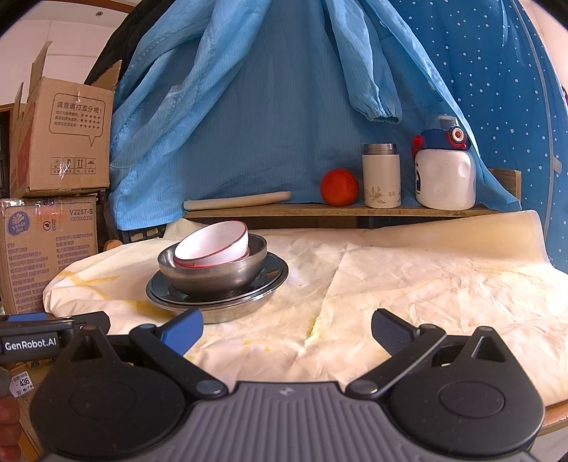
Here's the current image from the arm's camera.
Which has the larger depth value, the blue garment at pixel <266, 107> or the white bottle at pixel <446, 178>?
blue garment
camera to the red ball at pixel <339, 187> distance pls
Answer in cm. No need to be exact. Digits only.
44
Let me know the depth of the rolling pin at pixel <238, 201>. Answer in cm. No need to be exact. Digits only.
53
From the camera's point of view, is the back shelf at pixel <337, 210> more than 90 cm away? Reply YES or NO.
NO
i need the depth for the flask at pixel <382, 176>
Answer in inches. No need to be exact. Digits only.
16
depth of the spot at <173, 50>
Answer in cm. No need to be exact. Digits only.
36
